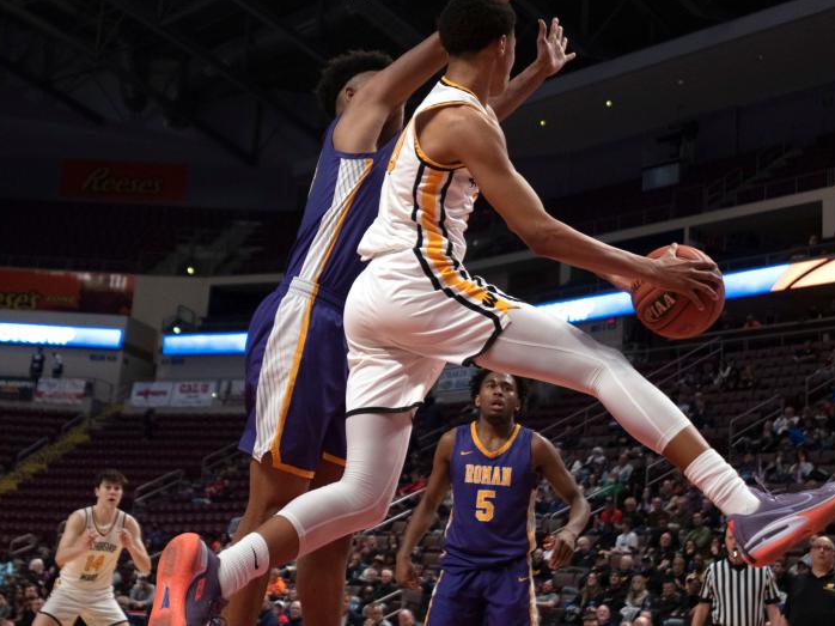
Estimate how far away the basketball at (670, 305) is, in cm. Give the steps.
Opposite edges: (677, 244), (677, 340)
Actual size ≈ 31.2 cm
Size in the image = 340 - 244 = 96 px
Focal length ≈ 1240 px
Distance from the camera = focal length × actual size / size in the image = 1240 × 31.2 / 96 = 403.0 cm
